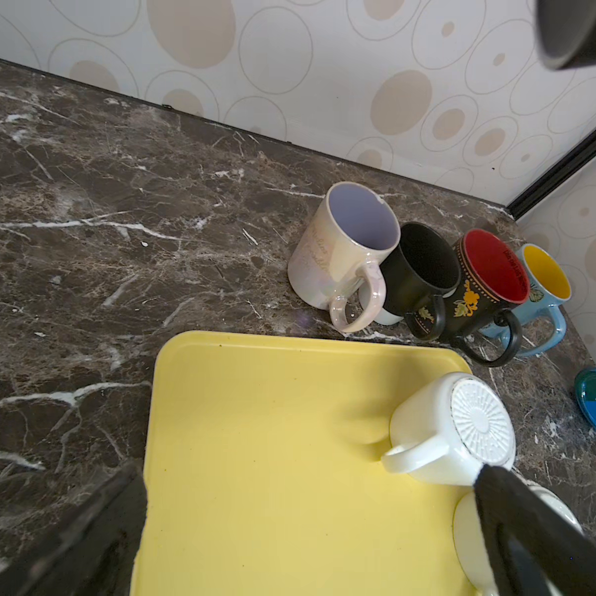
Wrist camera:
**Question:** When the black mug located at <411, 271> is moved to the yellow tray located at <278, 510>, is the motion up or down in the image?
**Answer:** Down

**Question:** If the gripper's fingertips can travel only 20 cm, is the white mug located at <354, 214> within reach?
**Answer:** No

**Question:** If the robot picked up the black mug located at <411, 271>, which horizontal direction would it need to carry it to reach the yellow tray located at <278, 510>?
**Answer:** Left

**Question:** Which way along the image's horizontal axis does the white mug located at <354, 214> need to go to meet the red-lined mug located at <490, 292>? Reply with left or right.
**Answer:** Right

**Question:** Up or down in the image: which way must the yellow tray located at <278, 510> move to reach the red-lined mug located at <490, 292>?
**Answer:** Up

**Question:** Would the gripper fingertips overshoot the black mug located at <411, 271> given a forward move of 19 cm?
**Answer:** No

